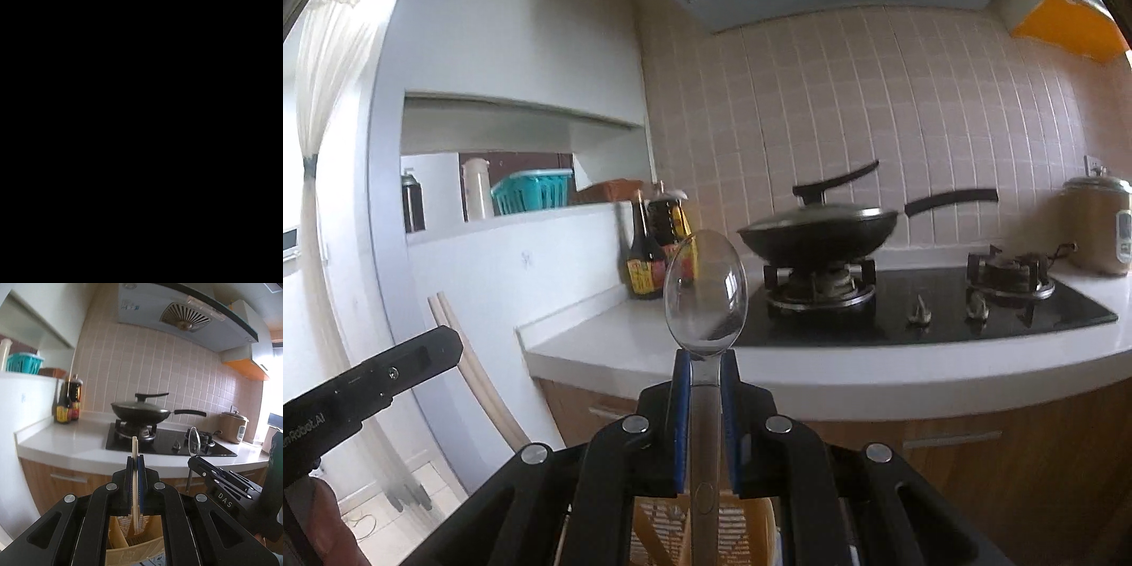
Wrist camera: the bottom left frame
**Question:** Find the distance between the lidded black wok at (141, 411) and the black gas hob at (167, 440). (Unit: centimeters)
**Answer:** Straight line: 24.3 cm.

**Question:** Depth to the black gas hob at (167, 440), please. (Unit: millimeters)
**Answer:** 722 mm from the camera.

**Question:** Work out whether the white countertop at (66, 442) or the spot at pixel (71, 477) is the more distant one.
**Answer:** The white countertop at (66, 442) is the more distant one.

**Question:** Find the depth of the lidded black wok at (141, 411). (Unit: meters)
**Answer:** 0.583 m, roughly.

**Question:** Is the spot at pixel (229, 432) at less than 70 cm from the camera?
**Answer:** no

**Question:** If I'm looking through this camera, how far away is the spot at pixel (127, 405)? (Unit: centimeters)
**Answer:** Looks like 59.0 cm.

